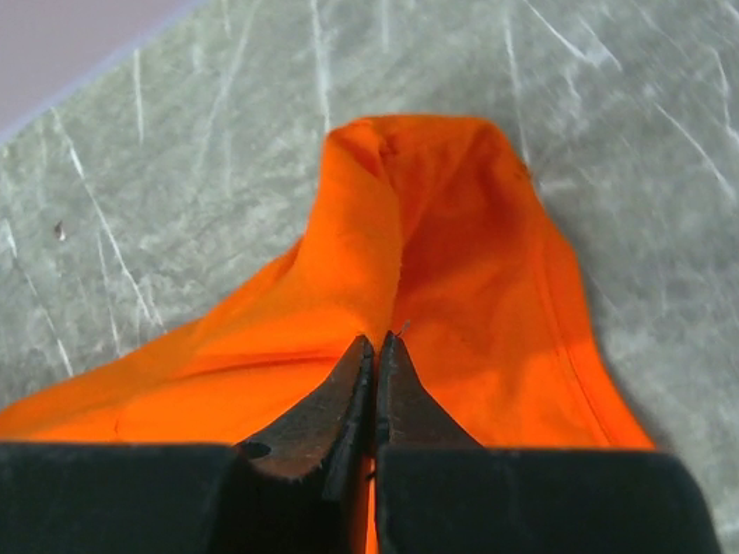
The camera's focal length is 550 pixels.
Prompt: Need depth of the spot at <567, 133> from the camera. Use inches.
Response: About 10.8 in

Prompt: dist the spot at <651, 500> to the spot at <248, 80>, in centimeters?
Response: About 36.2 cm

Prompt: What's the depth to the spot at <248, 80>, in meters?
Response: About 0.353 m

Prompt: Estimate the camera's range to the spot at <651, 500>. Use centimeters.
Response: About 3.0 cm

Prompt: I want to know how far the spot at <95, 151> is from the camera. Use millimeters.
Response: About 413 mm

